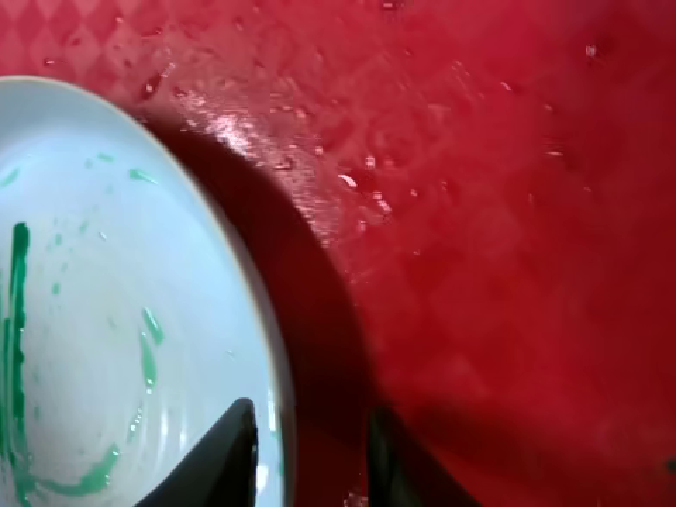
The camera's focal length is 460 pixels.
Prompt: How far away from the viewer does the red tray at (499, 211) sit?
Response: 10 cm.

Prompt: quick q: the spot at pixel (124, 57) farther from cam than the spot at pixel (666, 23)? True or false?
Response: True.

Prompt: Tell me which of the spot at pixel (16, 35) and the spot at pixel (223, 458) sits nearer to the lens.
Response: The spot at pixel (223, 458).

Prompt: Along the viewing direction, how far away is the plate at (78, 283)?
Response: 14 cm.

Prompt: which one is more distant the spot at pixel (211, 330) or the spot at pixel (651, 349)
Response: The spot at pixel (211, 330).

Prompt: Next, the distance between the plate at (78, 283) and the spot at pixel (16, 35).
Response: 9 cm.

